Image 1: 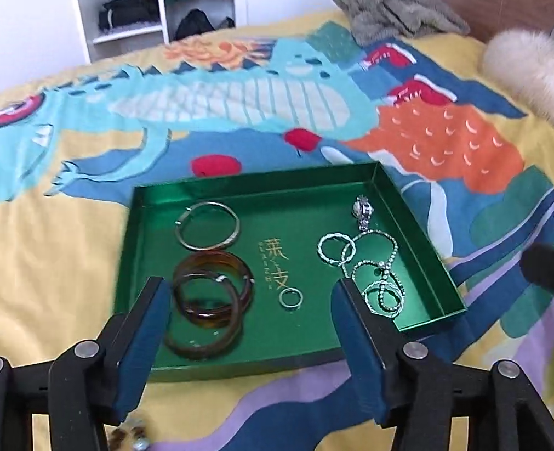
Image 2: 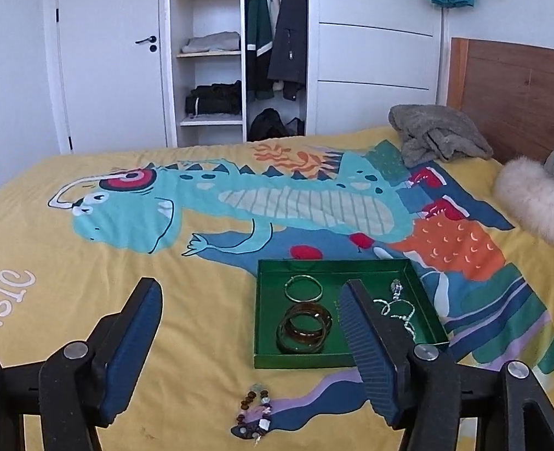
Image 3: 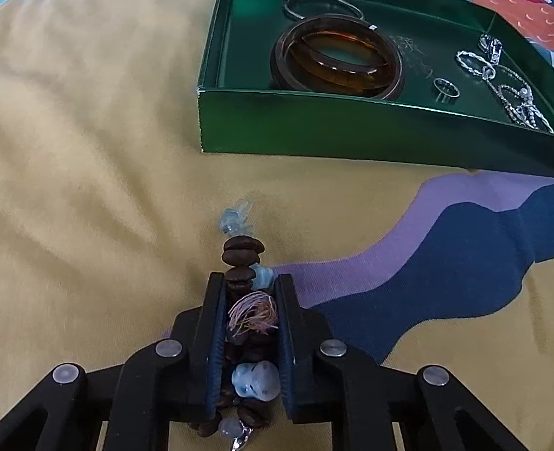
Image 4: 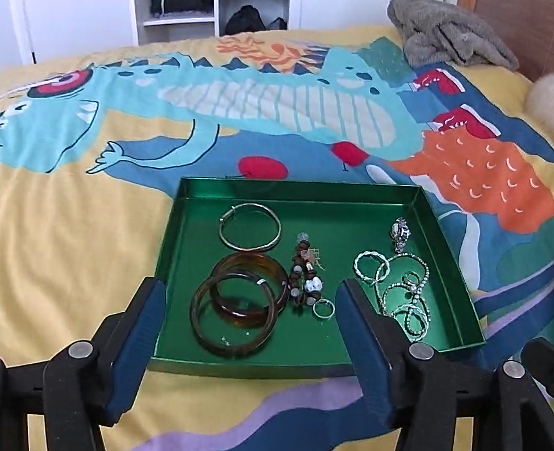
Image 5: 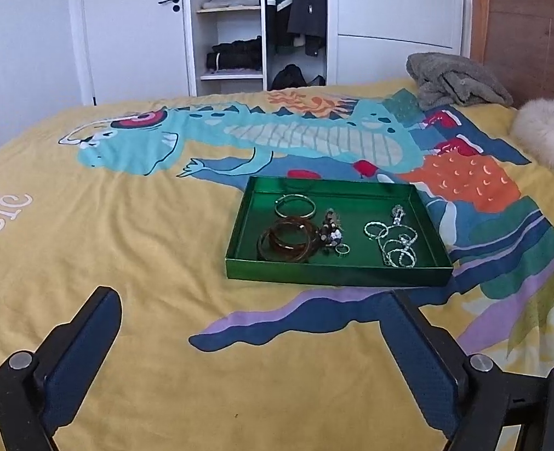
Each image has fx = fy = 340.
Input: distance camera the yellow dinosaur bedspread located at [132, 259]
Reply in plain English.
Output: Around 0.455 m.
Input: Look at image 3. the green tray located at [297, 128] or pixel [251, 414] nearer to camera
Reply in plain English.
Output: Pixel [251, 414] is closer.
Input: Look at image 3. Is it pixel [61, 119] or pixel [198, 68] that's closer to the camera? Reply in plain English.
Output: Pixel [61, 119] is nearer the lens.
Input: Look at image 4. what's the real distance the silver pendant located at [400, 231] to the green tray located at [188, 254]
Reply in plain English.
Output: The distance is about 0.236 m.
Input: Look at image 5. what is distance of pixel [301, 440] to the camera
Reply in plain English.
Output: Somewhere near 0.266 m.
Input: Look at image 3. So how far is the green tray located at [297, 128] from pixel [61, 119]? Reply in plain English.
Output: About 0.127 m.
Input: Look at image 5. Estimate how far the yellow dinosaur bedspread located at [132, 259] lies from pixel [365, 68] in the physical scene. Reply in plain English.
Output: It comes to 1.528 m.
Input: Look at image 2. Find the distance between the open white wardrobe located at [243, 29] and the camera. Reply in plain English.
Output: I'd say 1.495 m.
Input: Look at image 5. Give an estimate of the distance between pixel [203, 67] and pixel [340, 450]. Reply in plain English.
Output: That's roughly 1.883 m.
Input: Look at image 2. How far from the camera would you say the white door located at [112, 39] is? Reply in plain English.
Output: The depth is 1.870 m.
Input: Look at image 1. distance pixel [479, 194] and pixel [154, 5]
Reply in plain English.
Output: Straight line: 1.535 m.
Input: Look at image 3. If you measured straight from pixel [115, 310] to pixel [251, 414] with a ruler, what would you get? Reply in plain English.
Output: Estimated: 0.059 m.
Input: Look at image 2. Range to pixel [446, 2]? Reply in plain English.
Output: I'd estimate 1.165 m.
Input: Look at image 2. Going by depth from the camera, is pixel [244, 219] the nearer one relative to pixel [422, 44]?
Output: Yes
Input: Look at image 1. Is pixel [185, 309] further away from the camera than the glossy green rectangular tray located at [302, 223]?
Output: No
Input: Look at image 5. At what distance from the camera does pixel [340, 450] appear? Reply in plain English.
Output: It's 0.256 m away.
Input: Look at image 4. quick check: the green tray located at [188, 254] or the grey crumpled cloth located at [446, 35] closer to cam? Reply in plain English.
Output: The green tray is closer to the camera.
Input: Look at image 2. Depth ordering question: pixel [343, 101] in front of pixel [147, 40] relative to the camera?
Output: Yes
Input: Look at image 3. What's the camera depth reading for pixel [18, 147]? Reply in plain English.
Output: Around 0.139 m.
